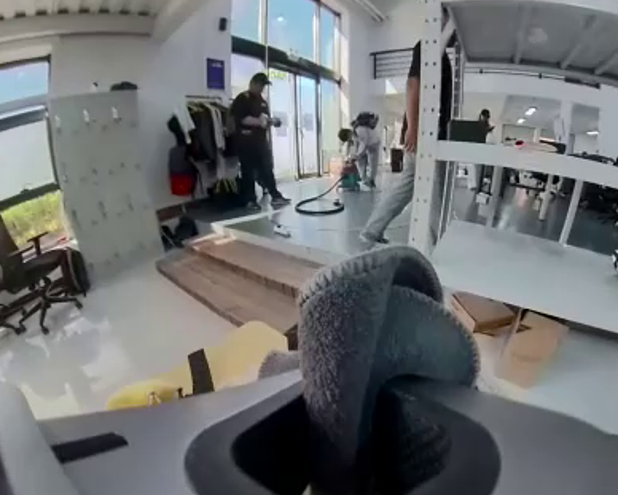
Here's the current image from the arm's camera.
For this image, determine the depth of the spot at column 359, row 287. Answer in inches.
2.8 inches.
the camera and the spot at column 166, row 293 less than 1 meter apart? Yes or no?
no
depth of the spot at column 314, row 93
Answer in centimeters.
Its depth is about 496.7 centimeters.
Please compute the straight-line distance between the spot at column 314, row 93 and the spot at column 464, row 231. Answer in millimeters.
I'd say 5342 millimeters.
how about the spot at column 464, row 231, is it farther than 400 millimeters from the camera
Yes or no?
yes
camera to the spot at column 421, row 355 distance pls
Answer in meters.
Maybe 0.079 meters.
